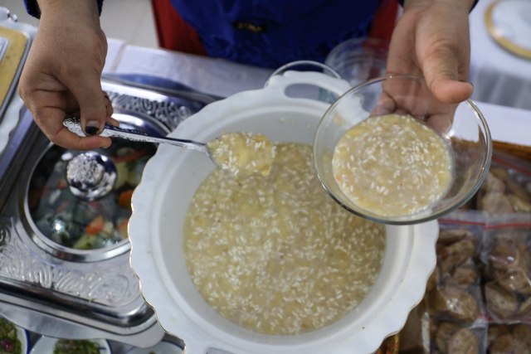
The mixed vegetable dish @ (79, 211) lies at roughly 64 centimeters from the camera.
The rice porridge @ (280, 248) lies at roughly 64 centimeters from the camera.
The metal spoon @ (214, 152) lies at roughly 62 centimeters from the camera.
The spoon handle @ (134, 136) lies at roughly 60 centimeters from the camera.
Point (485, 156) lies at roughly 57 centimeters from the camera.
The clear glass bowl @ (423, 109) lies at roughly 62 centimeters from the camera.
